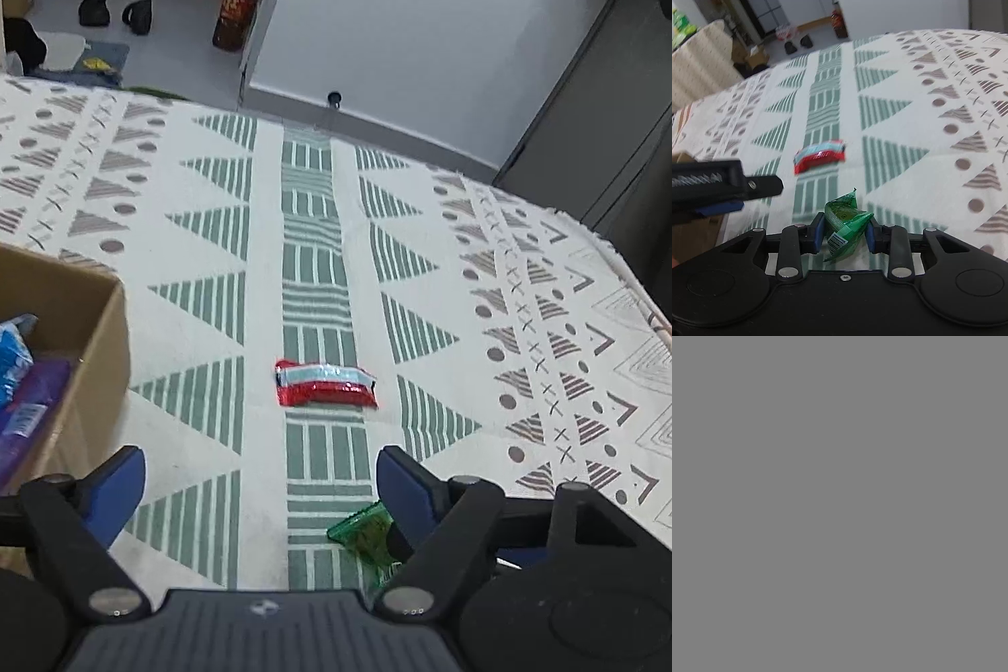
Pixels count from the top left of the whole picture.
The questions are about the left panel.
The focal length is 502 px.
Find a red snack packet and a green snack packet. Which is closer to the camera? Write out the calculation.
Red snack packet: at (324, 383), depth: about 32.8 cm
Green snack packet: at (360, 530), depth: about 26.6 cm
Depths: 26.6 < 32.8
Closer to the camera: green snack packet
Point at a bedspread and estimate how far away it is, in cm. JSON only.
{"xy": [502, 303], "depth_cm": 45.0}
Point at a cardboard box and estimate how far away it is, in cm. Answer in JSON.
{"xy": [106, 351], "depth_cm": 20.9}
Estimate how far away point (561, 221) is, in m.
0.591
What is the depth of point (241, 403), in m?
0.313
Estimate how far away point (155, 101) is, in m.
0.500
